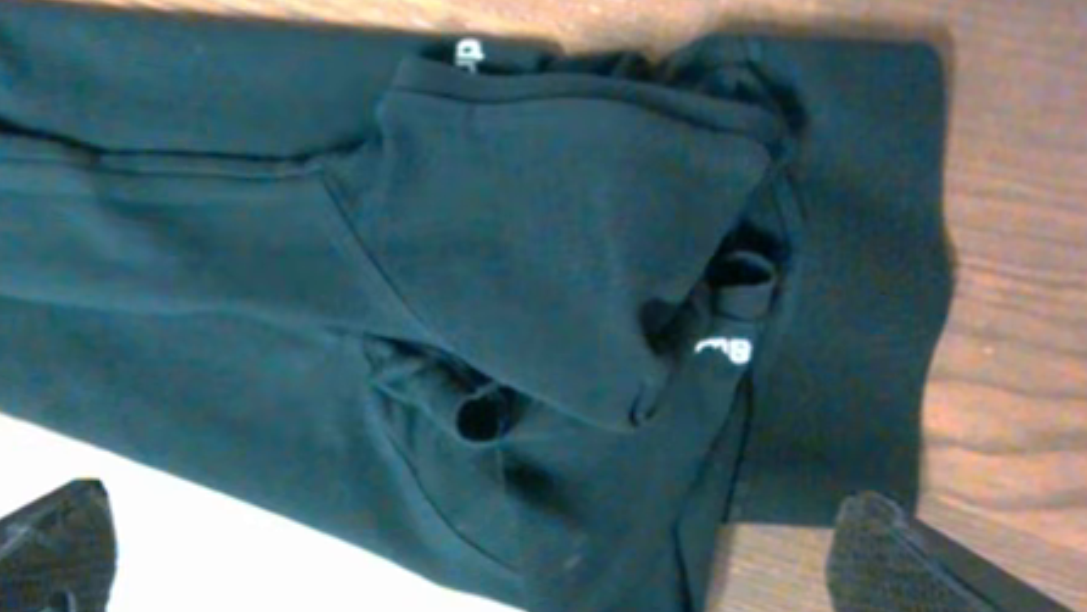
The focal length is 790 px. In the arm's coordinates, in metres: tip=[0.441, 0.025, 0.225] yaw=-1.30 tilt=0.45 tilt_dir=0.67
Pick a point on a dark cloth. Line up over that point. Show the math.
Dark cloth: at (493, 293)
Going straight down, the gripper lands at: (571, 354)
Gap right in the image ≈ -0.029 m
Gap up in the image ≈ 0.020 m
Image right, in the arm's axes = (cos(yaw), sin(yaw)) = (cos(-1.30), sin(-1.30)) = (0.267, -0.964)
Image up, in the arm's axes = (-sin(yaw), cos(yaw)) = (0.964, 0.267)
Move = gap right · image right + gap up · image up = -0.029 · (0.267, -0.964) + 0.020 · (0.964, 0.267) = (0.012, 0.033) m
Target = tip + move = (0.441, 0.025) + (0.012, 0.033) = (0.453, 0.058) m
Distance to move = √(0.012² + 0.033²) = 0.035 m
Already lined up (within 0.02 m)? 0.035 ≥ 0.02, so no
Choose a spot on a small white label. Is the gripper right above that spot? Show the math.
Small white label: at (732, 347)
Going straight down, the gripper lands at: (571, 354)
Gap right in the image ≈ 0.057 m
Gap up in the image ≈ 0.002 m
Image right, in the arm's axes = (cos(yaw), sin(yaw)) = (cos(-1.30), sin(-1.30)) = (0.267, -0.964)
Image up, in the arm's axes = (-sin(yaw), cos(yaw)) = (0.964, 0.267)
Move = gap right · image right + gap up · image up = 0.057 · (0.267, -0.964) + 0.002 · (0.964, 0.267) = (0.017, -0.054) m
Target = tip + move = (0.441, 0.025) + (0.017, -0.054) = (0.458, -0.029) m
Distance to move = √(0.017² + (-0.054)²) = 0.057 m
Lined up (within 0.02 m)? 0.057 ≥ 0.02, so no
